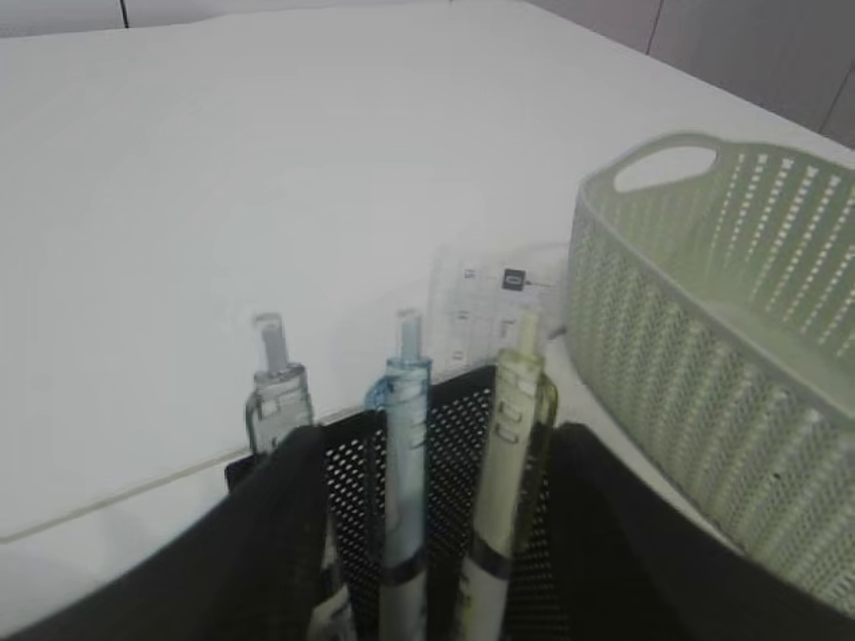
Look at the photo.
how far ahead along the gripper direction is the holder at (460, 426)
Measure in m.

I'd say 0.044 m.

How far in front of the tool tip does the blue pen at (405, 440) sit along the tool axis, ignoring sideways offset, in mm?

About 30 mm, forward only.

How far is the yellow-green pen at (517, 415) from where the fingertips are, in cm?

approx 3.3 cm

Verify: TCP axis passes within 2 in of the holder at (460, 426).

Yes

